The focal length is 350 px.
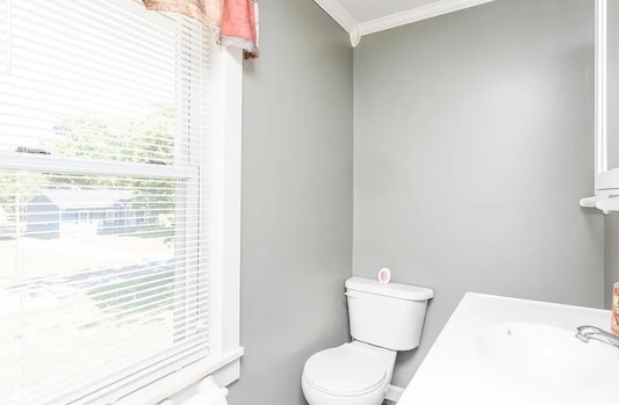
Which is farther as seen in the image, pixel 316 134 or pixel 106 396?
pixel 316 134

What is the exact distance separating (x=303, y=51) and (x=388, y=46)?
70 centimetres

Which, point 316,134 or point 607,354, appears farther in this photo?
point 316,134

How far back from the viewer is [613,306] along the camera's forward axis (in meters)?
1.11

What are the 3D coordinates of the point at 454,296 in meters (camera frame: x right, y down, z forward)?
(0.83, 0.54, 2.04)

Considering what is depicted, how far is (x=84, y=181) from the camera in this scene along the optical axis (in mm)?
983

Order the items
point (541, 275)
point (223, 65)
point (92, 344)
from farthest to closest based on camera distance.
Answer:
point (541, 275) → point (223, 65) → point (92, 344)

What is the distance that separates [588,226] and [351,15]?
1735 mm

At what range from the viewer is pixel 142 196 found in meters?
1.15

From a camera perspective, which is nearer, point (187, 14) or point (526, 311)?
point (187, 14)

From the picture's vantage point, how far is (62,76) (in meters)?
0.91

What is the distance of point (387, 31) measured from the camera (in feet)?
7.35

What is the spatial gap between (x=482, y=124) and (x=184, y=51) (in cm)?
158

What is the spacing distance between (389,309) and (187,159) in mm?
1403

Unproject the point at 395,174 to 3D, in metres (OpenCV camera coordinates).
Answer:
(0.53, -0.17, 2.21)

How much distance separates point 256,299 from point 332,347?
82 cm

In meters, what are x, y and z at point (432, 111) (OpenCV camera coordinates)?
(0.72, -0.54, 2.10)

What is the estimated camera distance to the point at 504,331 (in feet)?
4.00

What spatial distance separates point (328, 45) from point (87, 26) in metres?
1.37

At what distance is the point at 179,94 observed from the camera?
125cm

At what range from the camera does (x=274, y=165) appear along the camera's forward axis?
165 centimetres

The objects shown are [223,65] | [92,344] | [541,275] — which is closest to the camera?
[92,344]

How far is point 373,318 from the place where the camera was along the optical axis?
2.06 meters
